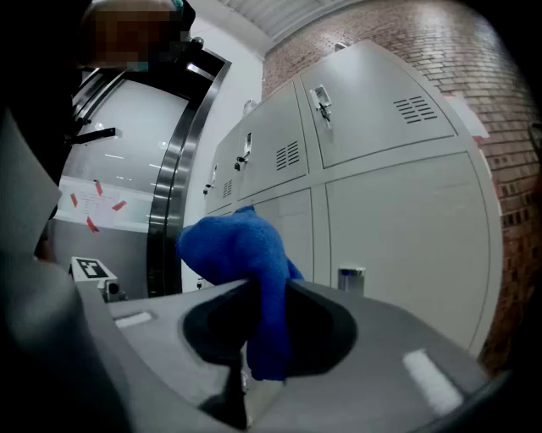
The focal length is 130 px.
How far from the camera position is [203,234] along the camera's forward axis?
10.0 centimetres

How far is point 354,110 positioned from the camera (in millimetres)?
192

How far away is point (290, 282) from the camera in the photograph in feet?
0.318

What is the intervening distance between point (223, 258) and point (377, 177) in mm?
238

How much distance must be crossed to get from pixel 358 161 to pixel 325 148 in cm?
7.5

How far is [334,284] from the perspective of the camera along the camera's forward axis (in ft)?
0.614

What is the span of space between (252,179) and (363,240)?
0.327 m

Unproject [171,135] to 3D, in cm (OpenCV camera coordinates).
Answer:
(-68.5, -54.8, 65.4)

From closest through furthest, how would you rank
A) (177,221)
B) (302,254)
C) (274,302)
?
(274,302) → (302,254) → (177,221)

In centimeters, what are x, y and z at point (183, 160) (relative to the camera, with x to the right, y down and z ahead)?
(-50.4, -31.7, 61.0)

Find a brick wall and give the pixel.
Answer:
[500, 101]

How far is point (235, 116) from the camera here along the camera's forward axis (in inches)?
32.40

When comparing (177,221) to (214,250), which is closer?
(214,250)

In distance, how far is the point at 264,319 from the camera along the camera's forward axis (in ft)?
0.300

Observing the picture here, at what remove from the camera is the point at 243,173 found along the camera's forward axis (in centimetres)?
42.6

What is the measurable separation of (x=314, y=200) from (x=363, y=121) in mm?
188

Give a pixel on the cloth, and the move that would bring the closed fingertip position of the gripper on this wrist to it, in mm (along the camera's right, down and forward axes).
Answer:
(246, 254), offset (-14, -22, -8)

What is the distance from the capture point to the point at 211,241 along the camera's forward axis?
0.324 ft

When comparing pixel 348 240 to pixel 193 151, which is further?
pixel 193 151
